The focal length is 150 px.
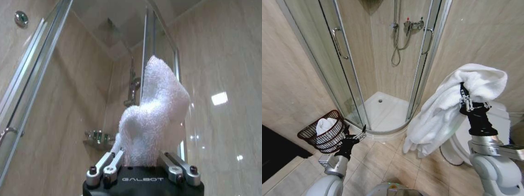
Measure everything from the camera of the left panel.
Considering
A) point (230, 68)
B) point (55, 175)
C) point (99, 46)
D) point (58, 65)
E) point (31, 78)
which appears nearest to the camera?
point (31, 78)

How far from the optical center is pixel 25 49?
1.155 m

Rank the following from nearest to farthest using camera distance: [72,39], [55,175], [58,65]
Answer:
[55,175] → [58,65] → [72,39]

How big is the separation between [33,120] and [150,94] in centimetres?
115.5

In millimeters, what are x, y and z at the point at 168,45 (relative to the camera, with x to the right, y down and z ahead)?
(338, -353, 1343)

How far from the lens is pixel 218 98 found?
3.220 feet

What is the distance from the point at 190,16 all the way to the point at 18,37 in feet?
4.898

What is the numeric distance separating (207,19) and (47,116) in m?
1.474

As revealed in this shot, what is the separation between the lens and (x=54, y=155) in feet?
3.808

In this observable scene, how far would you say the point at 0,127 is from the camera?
2.974 ft

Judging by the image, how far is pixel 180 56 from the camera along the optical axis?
4.461ft

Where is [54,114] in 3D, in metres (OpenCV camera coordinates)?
(-0.634, 0.104, 1.223)

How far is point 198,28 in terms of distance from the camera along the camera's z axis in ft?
4.386

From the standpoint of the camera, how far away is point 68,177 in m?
1.205

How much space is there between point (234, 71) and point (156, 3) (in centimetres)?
85.5

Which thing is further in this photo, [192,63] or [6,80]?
[192,63]

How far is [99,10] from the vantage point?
1541 millimetres

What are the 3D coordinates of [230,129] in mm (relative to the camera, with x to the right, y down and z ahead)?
(578, 137, 865)

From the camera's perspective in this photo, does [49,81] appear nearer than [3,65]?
No

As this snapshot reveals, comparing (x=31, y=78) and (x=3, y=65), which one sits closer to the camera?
(x=31, y=78)

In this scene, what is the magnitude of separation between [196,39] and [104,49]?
1.042m

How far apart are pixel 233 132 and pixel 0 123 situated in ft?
4.596

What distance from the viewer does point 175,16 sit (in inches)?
60.66
